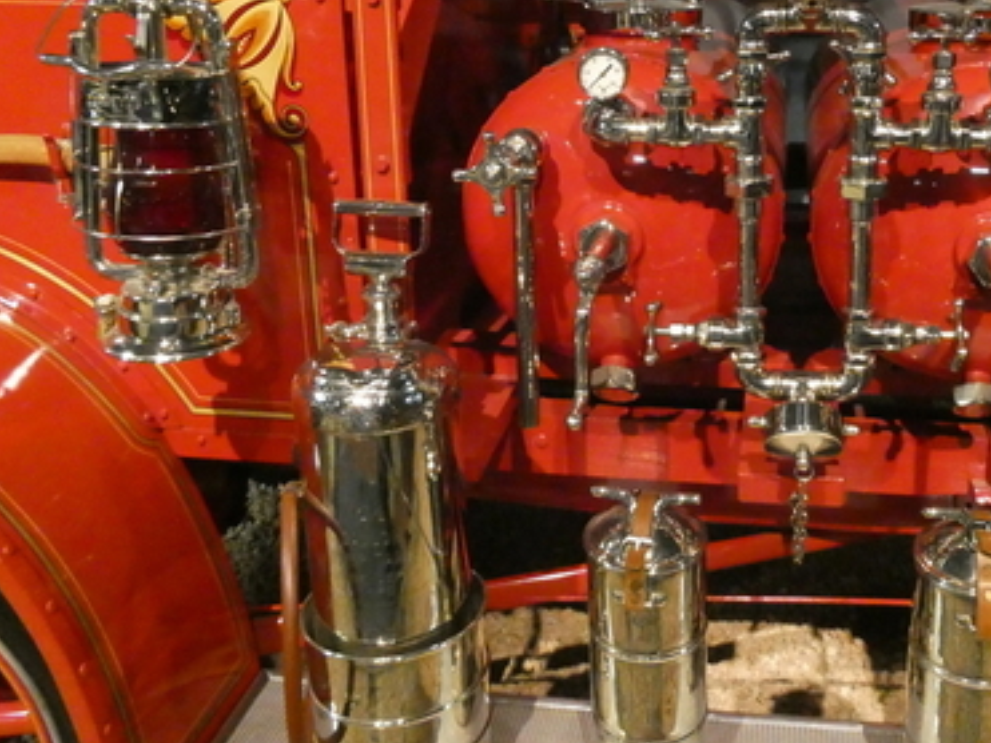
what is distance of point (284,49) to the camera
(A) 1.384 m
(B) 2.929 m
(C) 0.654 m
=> A
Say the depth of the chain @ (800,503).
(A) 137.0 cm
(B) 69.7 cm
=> A
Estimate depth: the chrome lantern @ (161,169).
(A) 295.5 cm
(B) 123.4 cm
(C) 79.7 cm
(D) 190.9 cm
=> B
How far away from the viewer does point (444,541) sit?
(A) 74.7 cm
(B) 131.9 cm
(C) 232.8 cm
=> B
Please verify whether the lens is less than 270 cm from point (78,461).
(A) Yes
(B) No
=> A
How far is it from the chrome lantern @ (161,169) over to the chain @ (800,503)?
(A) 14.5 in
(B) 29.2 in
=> B
